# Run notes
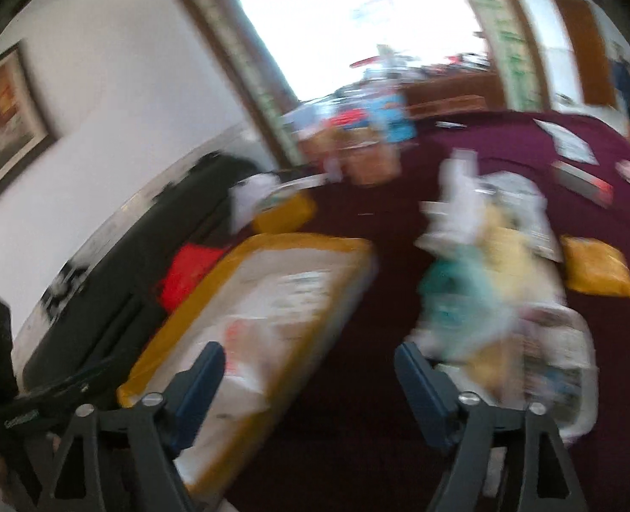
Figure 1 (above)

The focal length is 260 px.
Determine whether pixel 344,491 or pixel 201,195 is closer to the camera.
Pixel 344,491.

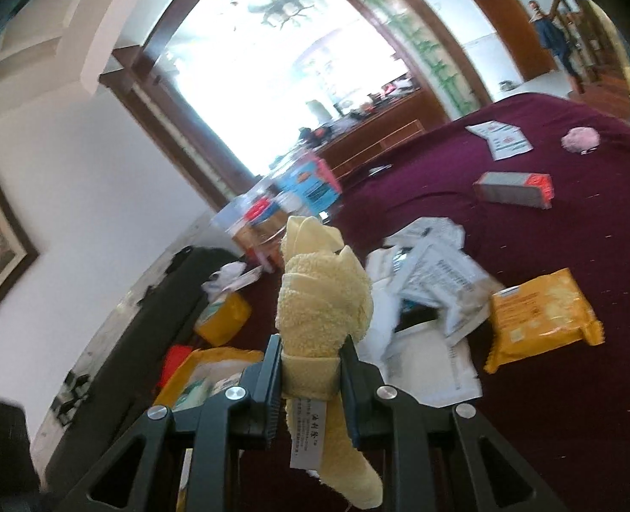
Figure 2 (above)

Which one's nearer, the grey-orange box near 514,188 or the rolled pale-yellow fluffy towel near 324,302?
The rolled pale-yellow fluffy towel.

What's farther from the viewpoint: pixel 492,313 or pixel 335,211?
Pixel 335,211.

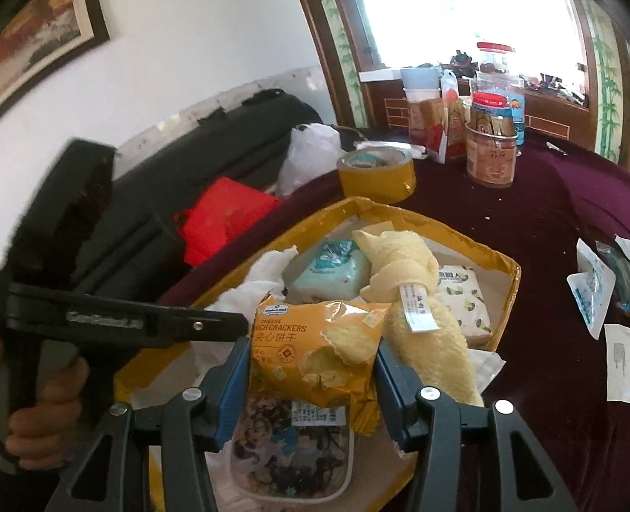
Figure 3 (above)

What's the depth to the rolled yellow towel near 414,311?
11.7 cm.

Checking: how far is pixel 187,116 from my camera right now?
107.4 cm.

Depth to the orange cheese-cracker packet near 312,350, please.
10.0 cm.

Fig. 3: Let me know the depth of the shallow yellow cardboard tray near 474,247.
19.5 cm.

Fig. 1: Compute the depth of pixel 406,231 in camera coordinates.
31.1 cm.

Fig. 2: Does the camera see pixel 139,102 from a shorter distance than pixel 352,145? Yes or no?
No.

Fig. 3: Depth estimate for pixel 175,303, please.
28.0 cm.

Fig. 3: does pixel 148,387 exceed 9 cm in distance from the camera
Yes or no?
Yes.

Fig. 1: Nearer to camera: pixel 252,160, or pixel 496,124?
Pixel 496,124.

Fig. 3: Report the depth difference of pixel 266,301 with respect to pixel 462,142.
-22.5 cm.

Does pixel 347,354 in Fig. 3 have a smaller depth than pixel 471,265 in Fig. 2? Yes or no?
Yes.

